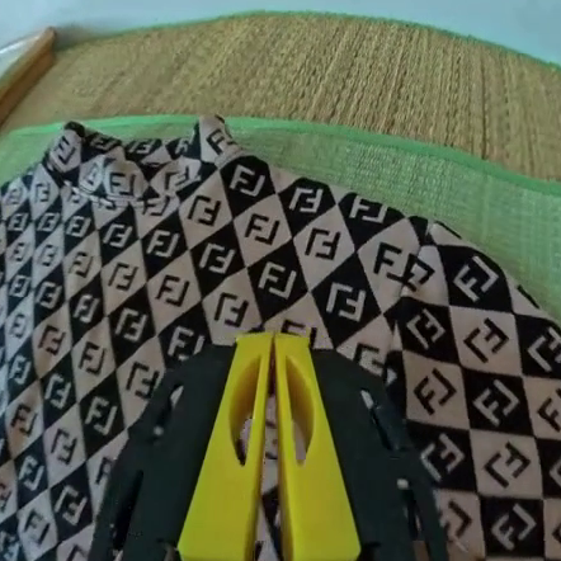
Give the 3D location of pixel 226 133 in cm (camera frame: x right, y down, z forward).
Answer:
(-5.2, -14.7, 34.5)

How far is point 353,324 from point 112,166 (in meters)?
0.309

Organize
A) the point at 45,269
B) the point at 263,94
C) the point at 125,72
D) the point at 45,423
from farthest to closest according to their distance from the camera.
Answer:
the point at 125,72, the point at 263,94, the point at 45,269, the point at 45,423

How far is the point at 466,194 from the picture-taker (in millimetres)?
314

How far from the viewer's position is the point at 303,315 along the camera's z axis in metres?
0.267

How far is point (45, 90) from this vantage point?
0.612 metres

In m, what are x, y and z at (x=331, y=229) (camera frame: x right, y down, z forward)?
(0.043, -0.043, 0.299)

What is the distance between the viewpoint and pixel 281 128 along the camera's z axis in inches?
15.45

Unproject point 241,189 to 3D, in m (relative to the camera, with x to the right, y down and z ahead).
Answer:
(-0.035, -0.085, 0.332)

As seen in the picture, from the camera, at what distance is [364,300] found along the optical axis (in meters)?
0.262

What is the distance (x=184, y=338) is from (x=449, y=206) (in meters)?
0.261

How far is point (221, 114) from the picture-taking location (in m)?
0.425

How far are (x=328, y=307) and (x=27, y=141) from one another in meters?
0.605

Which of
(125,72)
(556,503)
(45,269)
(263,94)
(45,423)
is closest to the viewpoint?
(556,503)

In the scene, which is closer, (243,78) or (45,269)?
(45,269)

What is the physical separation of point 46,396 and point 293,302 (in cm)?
23.6

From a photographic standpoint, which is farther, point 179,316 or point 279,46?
point 279,46

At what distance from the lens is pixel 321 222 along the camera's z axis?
0.997 ft

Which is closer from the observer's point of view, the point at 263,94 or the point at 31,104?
the point at 263,94

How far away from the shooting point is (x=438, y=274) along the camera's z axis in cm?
25.7

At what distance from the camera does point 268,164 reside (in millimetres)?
336

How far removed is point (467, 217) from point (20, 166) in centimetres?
62.7

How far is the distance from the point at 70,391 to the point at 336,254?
10.01 inches
